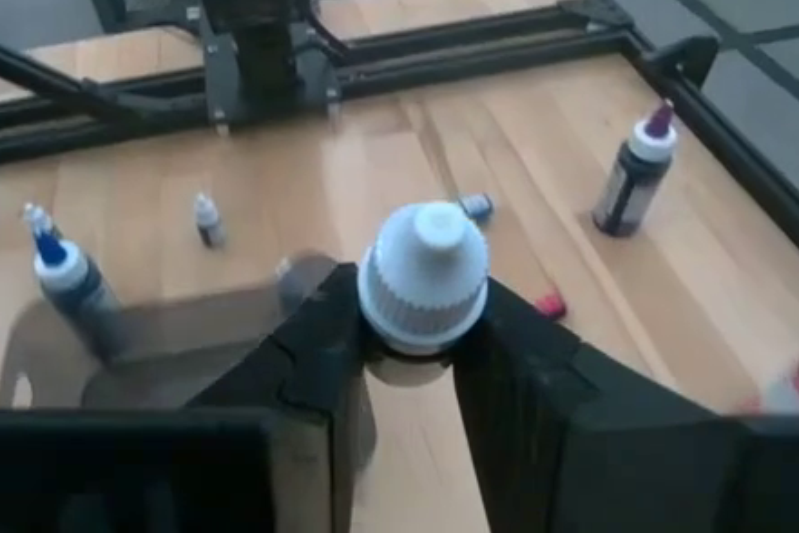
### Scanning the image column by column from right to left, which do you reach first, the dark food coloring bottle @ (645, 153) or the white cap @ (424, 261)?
The dark food coloring bottle.

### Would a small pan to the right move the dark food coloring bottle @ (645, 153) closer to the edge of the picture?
No.

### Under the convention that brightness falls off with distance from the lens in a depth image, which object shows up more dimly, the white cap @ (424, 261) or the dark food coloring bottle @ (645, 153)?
The dark food coloring bottle.

